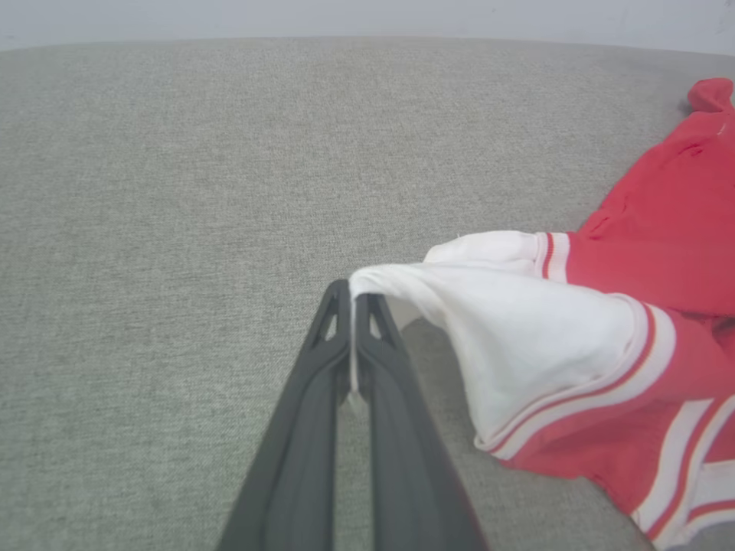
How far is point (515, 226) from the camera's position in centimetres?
20.8

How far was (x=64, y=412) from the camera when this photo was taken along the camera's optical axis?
0.468 feet

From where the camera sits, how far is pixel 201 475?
13.7cm

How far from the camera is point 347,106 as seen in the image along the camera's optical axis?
0.264 meters

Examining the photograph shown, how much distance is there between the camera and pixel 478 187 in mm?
223

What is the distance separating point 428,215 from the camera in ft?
0.682

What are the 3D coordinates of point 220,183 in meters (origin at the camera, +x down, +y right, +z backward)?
(-0.053, -0.084, -0.211)

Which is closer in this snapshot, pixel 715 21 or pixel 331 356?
pixel 331 356

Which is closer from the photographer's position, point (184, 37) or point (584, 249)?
point (584, 249)

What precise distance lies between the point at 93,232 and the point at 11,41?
52.7 cm

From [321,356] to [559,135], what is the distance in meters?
0.265

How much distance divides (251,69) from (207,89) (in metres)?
0.047

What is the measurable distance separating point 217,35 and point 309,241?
47.9 centimetres

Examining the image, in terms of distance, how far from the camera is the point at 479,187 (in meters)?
0.223

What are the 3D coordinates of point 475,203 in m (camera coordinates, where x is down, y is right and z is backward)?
(-0.042, 0.063, -0.216)

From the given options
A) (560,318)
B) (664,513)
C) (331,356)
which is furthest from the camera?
(664,513)

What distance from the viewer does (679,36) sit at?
60.6 cm
